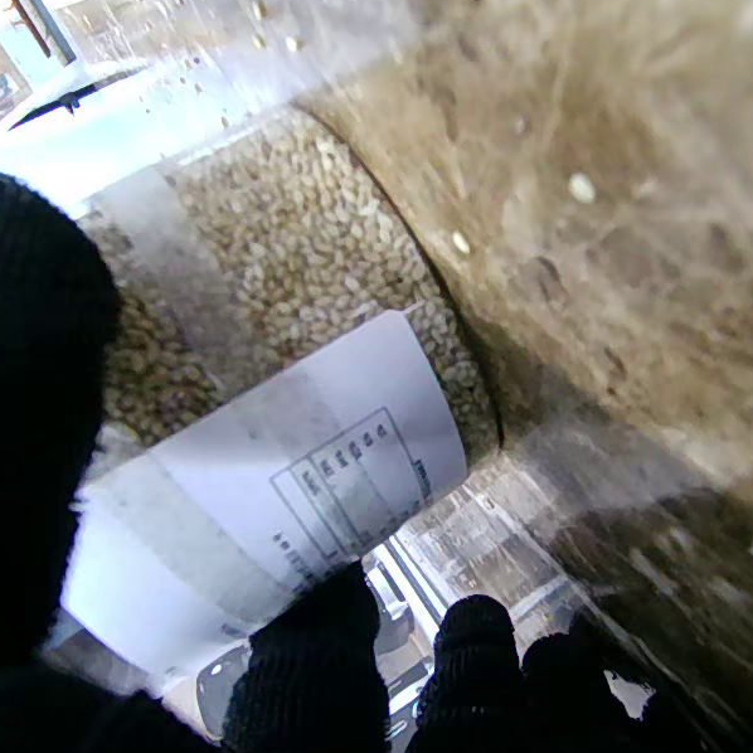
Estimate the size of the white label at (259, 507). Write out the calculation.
Actual size: about 5.8 cm
Endpoints: (74, 615), (443, 400)
Size in pixels = sqrt((443 - 74)^2 + (615 - 400)^2) = 427 px
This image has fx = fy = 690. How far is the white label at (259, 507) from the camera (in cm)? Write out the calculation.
Depth = focal length * actual size / size in pixels = 690 * 5.8 / 427 = 9.4 cm
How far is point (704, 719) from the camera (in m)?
0.114
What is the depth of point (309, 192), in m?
0.098
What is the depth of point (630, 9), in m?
0.046
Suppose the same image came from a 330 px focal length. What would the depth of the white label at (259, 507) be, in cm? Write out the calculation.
Depth = focal length * actual size / size in pixels = 330 * 5.8 / 427 = 4.5 cm
